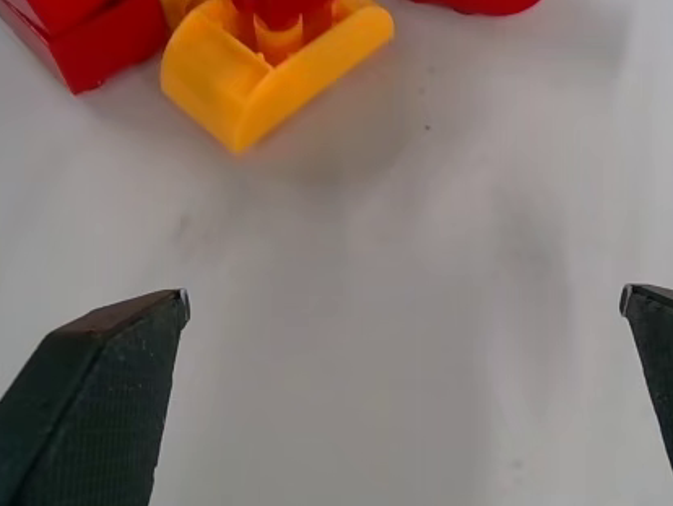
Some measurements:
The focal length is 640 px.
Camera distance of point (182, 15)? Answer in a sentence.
In camera coordinates, point (182, 15) has a depth of 16.9 centimetres.

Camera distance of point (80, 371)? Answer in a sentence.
In camera coordinates, point (80, 371) has a depth of 7.1 centimetres.

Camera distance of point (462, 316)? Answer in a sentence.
In camera coordinates, point (462, 316) has a depth of 14.4 centimetres.

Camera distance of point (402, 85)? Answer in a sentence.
In camera coordinates, point (402, 85) has a depth of 17.3 centimetres.

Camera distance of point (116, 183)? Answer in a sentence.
In camera coordinates, point (116, 183) has a depth of 16.3 centimetres.

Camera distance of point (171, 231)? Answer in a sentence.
In camera coordinates, point (171, 231) has a depth of 15.4 centimetres.

